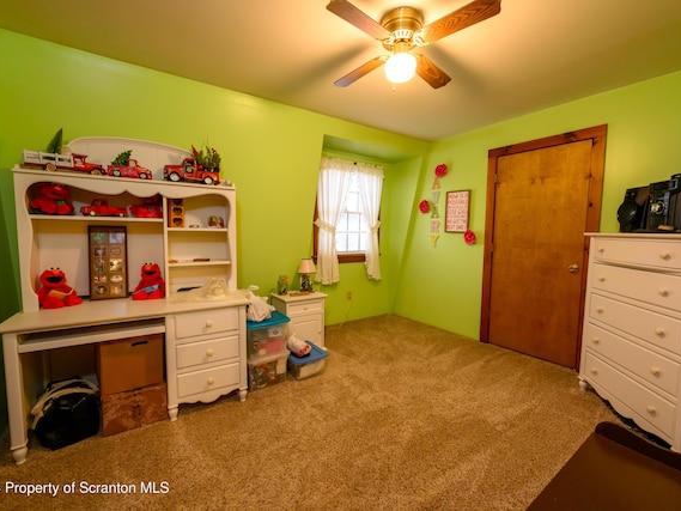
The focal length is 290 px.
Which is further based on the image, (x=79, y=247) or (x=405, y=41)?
(x=79, y=247)

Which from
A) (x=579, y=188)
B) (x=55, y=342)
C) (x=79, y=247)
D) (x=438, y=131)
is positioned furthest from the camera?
(x=438, y=131)

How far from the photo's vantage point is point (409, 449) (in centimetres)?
169

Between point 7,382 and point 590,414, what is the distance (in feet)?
11.4

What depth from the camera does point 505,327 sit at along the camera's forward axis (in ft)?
10.3

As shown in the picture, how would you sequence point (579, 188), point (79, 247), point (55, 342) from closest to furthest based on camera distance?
point (55, 342) → point (79, 247) → point (579, 188)

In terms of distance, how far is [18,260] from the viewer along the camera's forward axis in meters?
1.94

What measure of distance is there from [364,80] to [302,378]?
8.03 feet

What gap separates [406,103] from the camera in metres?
2.66

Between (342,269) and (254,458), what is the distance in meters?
2.47

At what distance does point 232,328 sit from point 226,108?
182 centimetres

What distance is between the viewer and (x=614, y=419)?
195 cm

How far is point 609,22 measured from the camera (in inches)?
63.7

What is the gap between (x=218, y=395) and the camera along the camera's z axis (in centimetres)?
204

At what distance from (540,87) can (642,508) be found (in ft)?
8.91

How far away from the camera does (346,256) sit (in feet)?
12.7

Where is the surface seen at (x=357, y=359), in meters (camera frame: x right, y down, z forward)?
(0.16, 1.01, 2.83)

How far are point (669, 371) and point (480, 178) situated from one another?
225 centimetres

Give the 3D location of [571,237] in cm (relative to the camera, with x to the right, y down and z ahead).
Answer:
(207, -16, 263)

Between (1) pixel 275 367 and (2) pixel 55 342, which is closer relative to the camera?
(2) pixel 55 342

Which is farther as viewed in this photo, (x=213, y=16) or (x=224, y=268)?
(x=224, y=268)

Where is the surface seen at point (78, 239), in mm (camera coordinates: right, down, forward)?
(-1855, -110, 2061)

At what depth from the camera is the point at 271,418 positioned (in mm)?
1949
